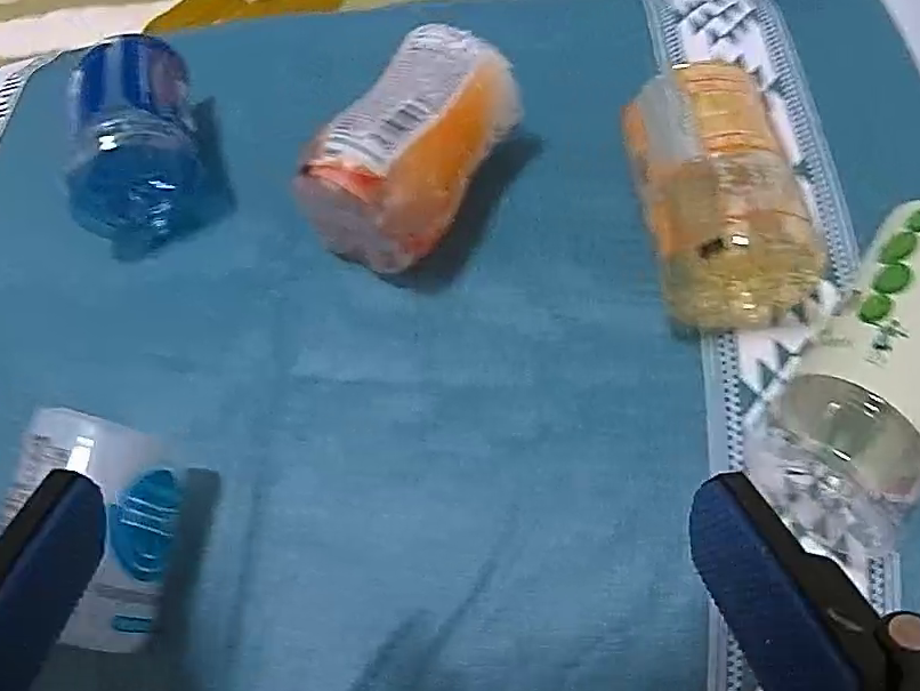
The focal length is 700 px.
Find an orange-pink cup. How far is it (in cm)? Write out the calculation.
Pixel: (408, 160)
Edges: (348, 108), (471, 185)
Size in the image = √((471 − 348)² + (185 − 108)²) = 145 px
Physical size ≈ 5.3 cm
Depth = focal length × physical size ÷ size in the image = 700 × 5.3 ÷ 145 = 25.6 cm
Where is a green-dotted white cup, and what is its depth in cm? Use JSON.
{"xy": [887, 348], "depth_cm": 16.3}
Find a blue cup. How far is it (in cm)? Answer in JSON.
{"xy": [139, 149], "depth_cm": 27.3}
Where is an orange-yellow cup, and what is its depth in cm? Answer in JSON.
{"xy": [727, 200], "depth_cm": 20.4}
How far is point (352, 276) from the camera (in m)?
0.28
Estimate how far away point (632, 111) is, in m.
0.24
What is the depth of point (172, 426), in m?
0.27
